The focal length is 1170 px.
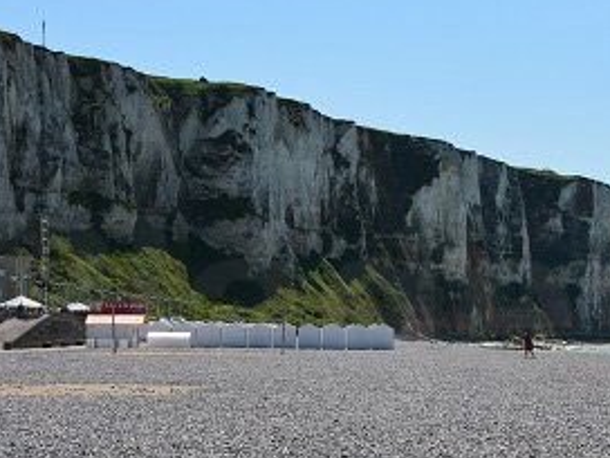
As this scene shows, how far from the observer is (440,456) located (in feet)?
58.8

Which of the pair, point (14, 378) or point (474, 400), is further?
point (14, 378)

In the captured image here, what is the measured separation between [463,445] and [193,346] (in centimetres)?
6106

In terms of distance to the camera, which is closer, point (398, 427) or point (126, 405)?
point (398, 427)

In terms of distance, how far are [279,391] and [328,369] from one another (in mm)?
16128

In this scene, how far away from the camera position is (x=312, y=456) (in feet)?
59.2

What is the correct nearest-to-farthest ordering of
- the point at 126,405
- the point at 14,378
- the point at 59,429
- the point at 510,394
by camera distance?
the point at 59,429 → the point at 126,405 → the point at 510,394 → the point at 14,378

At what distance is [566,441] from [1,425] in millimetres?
10684

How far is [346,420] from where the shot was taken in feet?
79.7

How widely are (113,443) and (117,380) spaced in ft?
66.8

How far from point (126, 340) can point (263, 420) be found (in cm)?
5496

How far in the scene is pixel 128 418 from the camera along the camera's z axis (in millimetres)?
24575

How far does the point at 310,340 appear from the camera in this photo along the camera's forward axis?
255 ft

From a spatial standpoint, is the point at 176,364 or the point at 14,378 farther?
the point at 176,364

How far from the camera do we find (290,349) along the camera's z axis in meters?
77.8

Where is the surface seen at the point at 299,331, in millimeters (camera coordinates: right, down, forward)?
(-359, 6709, 77357)

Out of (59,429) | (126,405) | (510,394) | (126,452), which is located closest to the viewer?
(126,452)

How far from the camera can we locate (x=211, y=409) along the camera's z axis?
1069 inches

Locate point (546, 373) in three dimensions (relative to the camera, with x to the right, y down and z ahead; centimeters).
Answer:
(1044, 627, 5000)

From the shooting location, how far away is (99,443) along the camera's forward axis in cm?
1996

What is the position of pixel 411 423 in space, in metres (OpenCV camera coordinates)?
(2.16, 3.96, 23.74)

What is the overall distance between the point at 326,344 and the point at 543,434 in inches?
2236

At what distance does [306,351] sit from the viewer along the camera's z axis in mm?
76019
